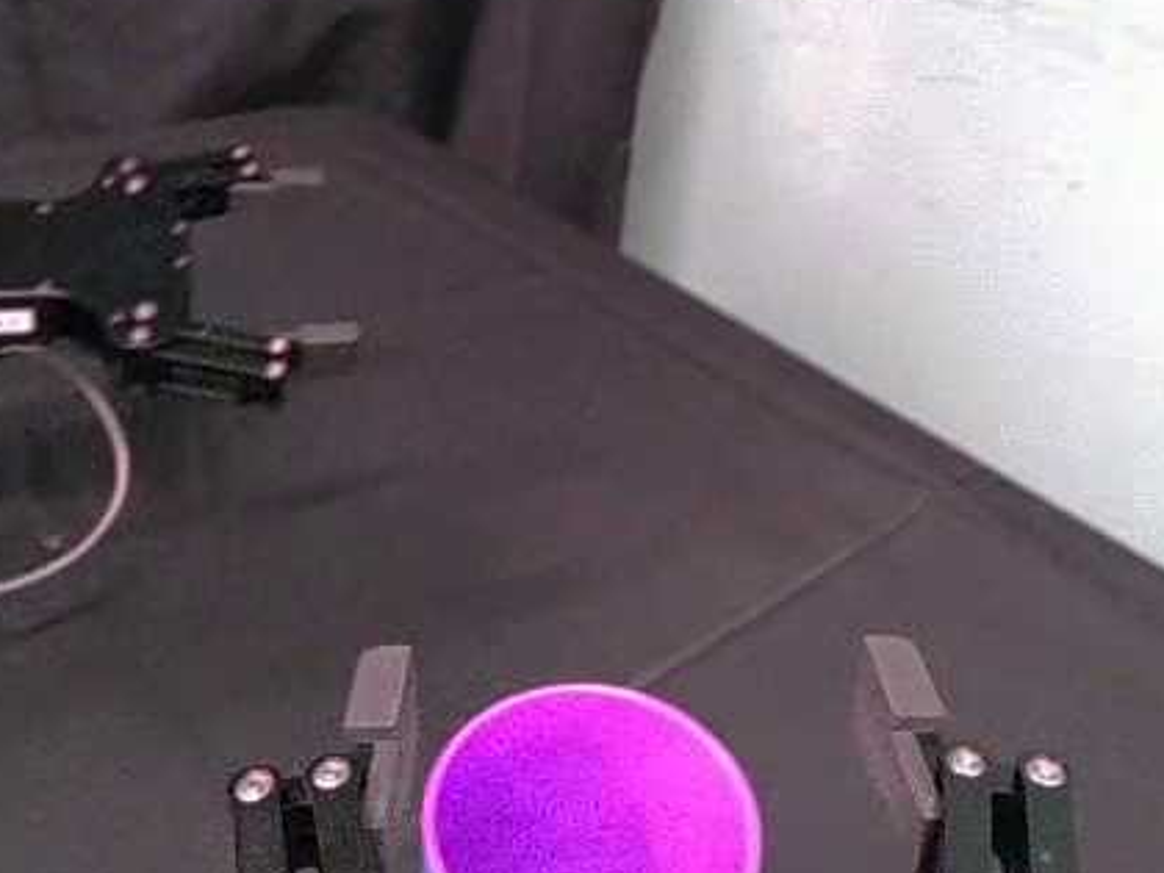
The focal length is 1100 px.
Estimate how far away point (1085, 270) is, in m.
0.713
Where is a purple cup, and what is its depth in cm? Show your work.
Pixel: (586, 791)
Edges: (421, 822), (746, 779)
Size in the image = √((746 - 421)² + (822 - 779)²) = 328 px
Real size ≈ 6.6 cm
Depth = focal length · real size / size in the image = 1100 · 6.6 / 328 = 22.1 cm
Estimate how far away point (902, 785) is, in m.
0.156
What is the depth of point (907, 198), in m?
0.809
